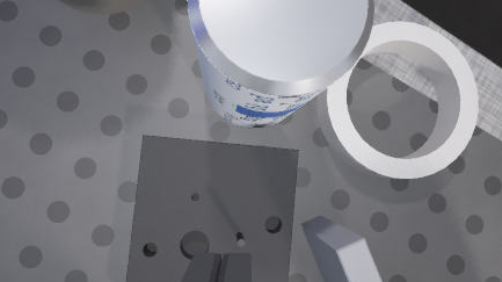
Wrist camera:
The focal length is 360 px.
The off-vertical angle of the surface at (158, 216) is 90°.
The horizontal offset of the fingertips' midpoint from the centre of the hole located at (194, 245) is 2 centimeters.
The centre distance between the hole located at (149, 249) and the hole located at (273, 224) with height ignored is 8 centimeters.
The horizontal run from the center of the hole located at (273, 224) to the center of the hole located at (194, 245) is 5 centimeters.
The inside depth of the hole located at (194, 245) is 1 centimeter.
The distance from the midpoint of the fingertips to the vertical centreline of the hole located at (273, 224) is 3 centimeters.
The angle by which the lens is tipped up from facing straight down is 6°.
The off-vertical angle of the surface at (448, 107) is 0°.
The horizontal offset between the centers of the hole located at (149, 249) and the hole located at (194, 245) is 3 centimeters.
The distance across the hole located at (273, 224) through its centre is 1 centimeter.
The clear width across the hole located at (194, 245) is 2 centimeters.
